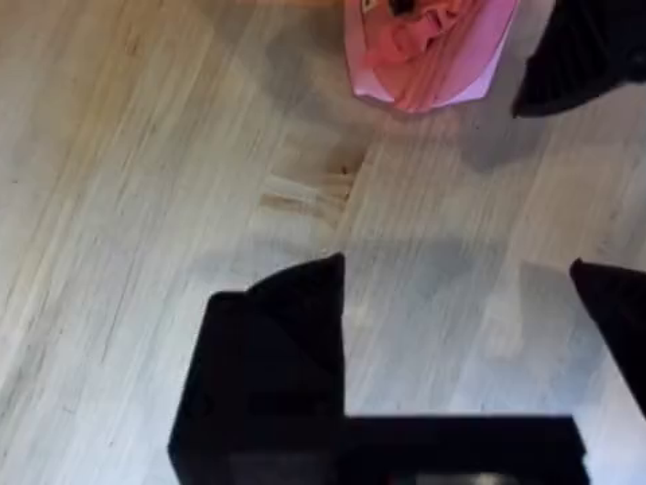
is the bag at column 429, row 49 closer than 12 cm to the camera
Yes or no? -> no
I'd like to know the distance between point column 280, row 282 and the bag at column 429, row 49. Tell me briefly. -> About 15.1 cm apart.
Is the distance from the camera to point column 508, row 372 smaller than the distance from the camera to point column 280, row 282? Yes or no? -> no
Is it more than 12 cm from the camera to point column 576, row 337? Yes or no? -> yes
Where along the depth axis is point column 46, row 73, counting from the camera? Tell me briefly. -> It's about 29.1 cm away.
depth from camera for point column 564, row 398
Tell me briefly. -> That's 25.3 cm.
How far away does point column 530, row 407 sit from the point where this was shot? Tell me briefly. -> It's 25.4 cm away.
